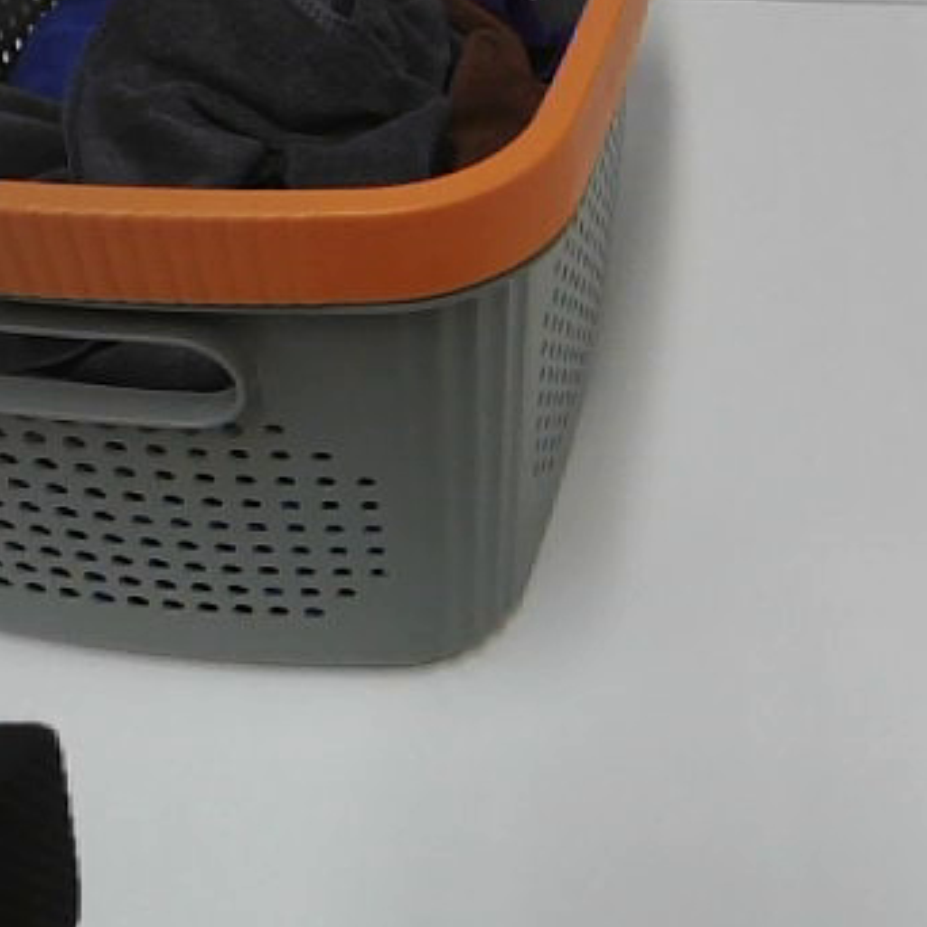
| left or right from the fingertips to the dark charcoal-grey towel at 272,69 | left |
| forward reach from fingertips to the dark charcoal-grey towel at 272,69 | 0.359 metres |
